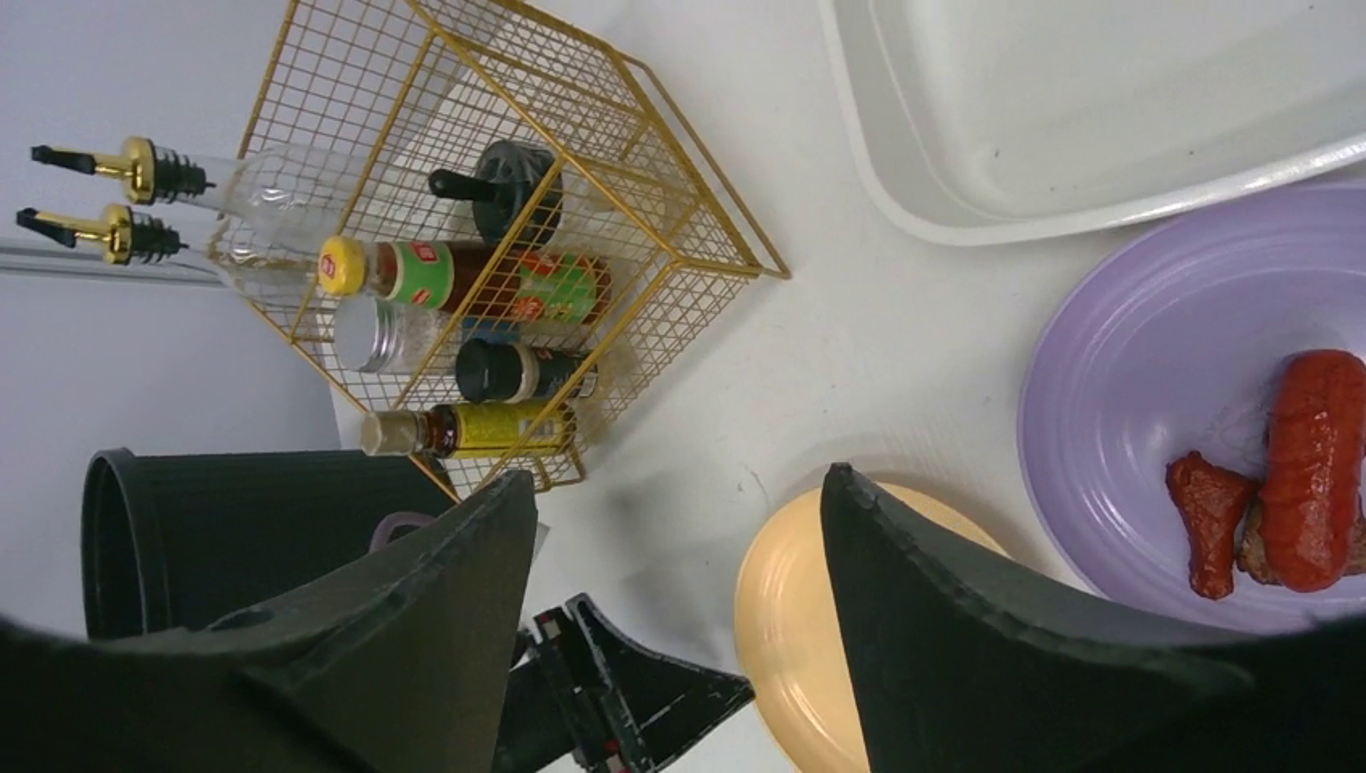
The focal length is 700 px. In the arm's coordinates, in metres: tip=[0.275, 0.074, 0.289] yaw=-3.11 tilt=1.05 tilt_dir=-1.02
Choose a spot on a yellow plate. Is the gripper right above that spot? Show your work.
Yellow plate: at (790, 648)
Spot straight below the gripper: (1020, 416)
Gap right in the image ≈ -0.144 m
Gap up in the image ≈ -0.158 m
Image right, in the arm's axes = (cos(yaw), sin(yaw)) = (cos(-3.11), sin(-3.11)) = (-1.000, -0.032)
Image up, in the arm's axes = (-sin(yaw), cos(yaw)) = (0.032, -1.000)
Move = gap right × image right + gap up × image up = -0.144 × (-1.000, -0.032) + (-0.158) × (0.032, -1.000) = (0.139, 0.163) m
Target = tip + move = (0.275, 0.074) + (0.139, 0.163) = (0.414, 0.237) m
Distance to move = √(0.139² + 0.163²) = 0.214 m
Lined up (within 0.02 m)? 0.214 ≥ 0.02, so no
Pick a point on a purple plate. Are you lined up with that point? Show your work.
Purple plate: at (1231, 290)
Spot straight below the gripper: (1020, 416)
Gap right in the image ≈ 0.081 m
Gap up in the image ≈ 0.056 m
Image right, in the arm's axes = (cos(yaw), sin(yaw)) = (cos(-3.11), sin(-3.11)) = (-1.000, -0.032)
Image up, in the arm's axes = (-sin(yaw), cos(yaw)) = (0.032, -1.000)
Move = gap right × image right + gap up × image up = 0.081 × (-1.000, -0.032) + 0.056 × (0.032, -1.000) = (-0.079, -0.059) m
Target = tip + move = (0.275, 0.074) + (-0.079, -0.059) = (0.196, 0.015) m
Distance to move = √((-0.079)² + (-0.059)²) = 0.099 m
Lined up (within 0.02 m)? 0.099 ≥ 0.02, so no
